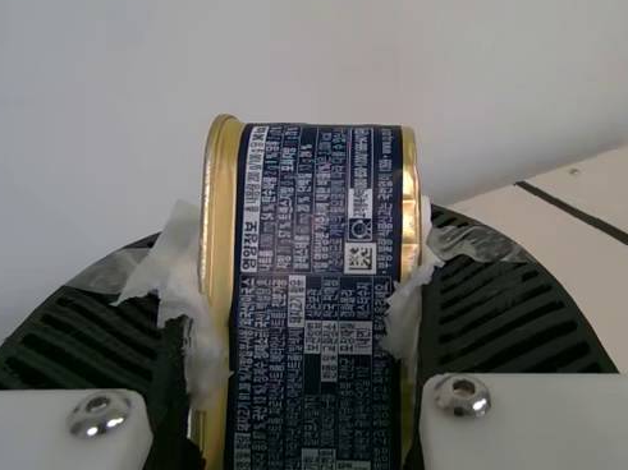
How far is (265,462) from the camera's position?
0.347ft

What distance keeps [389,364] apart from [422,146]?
538 millimetres

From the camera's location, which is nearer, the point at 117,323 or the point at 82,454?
the point at 82,454

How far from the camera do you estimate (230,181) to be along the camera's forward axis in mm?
108

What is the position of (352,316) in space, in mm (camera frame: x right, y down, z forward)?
(8, 17, 104)

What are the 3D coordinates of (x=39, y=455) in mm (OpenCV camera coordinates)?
(-33, 27, 64)

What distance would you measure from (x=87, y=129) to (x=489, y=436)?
474 millimetres

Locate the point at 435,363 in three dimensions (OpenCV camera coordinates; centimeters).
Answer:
(2.0, 2.1, 8.0)

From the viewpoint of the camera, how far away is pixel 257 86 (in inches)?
19.67

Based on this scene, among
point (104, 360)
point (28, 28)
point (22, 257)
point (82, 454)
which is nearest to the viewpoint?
point (82, 454)

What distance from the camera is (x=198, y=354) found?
100 millimetres

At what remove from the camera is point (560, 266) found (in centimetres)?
53.7

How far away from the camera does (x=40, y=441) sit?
0.066 m

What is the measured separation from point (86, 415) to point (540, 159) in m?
0.740

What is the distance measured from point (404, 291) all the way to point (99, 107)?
16.91 inches

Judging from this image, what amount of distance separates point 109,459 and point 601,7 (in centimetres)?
72.7

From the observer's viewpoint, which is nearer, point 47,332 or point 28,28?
point 47,332

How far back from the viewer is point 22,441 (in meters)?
0.066

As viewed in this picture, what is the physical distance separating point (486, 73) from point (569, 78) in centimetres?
14.3

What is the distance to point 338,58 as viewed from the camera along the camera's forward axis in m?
0.515

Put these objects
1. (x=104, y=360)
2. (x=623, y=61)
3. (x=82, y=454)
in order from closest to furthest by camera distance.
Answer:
(x=82, y=454)
(x=104, y=360)
(x=623, y=61)

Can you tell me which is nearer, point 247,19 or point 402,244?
point 402,244

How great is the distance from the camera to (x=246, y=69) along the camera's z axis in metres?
0.487
